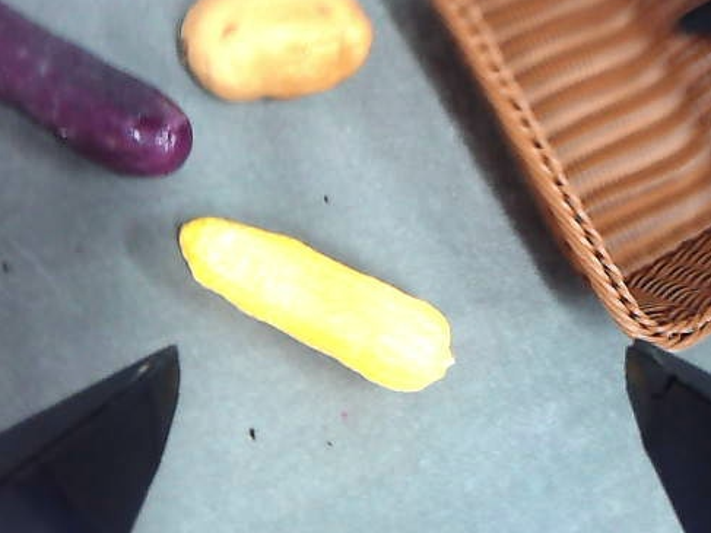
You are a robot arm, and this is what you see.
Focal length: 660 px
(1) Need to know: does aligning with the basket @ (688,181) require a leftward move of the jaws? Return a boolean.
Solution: false
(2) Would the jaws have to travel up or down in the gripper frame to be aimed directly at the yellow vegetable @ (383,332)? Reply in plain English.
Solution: For pointing at the yellow vegetable @ (383,332), the required vertical shift in the tool frame is down.
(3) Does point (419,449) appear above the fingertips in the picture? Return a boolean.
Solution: False.
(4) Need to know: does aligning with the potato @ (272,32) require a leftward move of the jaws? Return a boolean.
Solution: true
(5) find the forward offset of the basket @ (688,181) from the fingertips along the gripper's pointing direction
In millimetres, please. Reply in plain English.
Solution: Moving straight along its axis, the tool tip reaches the level of the basket @ (688,181) after 307 millimetres.
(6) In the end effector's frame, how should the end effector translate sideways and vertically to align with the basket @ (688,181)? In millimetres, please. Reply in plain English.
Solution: Aligning the claw with the basket @ (688,181) in gripper coordinates takes 187 millimetres to the right and 52 millimetres down.
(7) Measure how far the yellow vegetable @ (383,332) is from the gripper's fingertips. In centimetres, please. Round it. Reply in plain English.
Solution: Straight-line range from the fingertips to the yellow vegetable @ (383,332): 16 centimetres.
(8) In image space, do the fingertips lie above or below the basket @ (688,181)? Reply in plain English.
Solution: The fingertips appear below the basket @ (688,181) in the image.
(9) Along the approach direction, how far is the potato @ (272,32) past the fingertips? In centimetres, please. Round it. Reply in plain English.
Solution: The forward distance from the fingertips along the gripper's axis to the potato @ (272,32) is 21 centimetres.
